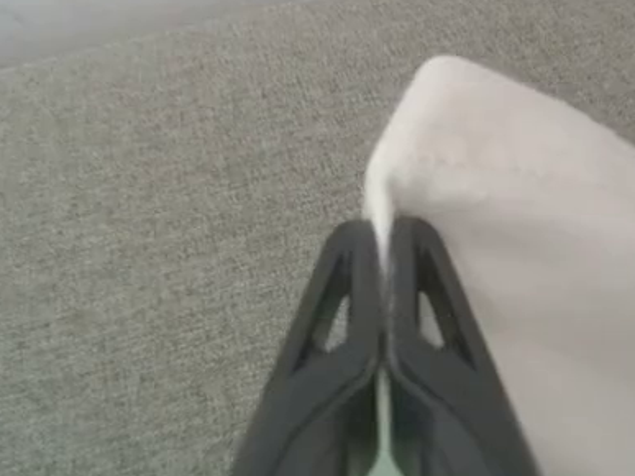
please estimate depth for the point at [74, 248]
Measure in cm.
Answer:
20.5
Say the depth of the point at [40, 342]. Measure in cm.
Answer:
19.2
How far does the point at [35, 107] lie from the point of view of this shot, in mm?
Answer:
236
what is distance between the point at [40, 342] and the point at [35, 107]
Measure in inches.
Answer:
3.0
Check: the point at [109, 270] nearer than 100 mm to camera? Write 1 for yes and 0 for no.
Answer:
0
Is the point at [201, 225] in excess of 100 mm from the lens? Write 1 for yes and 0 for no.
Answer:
1
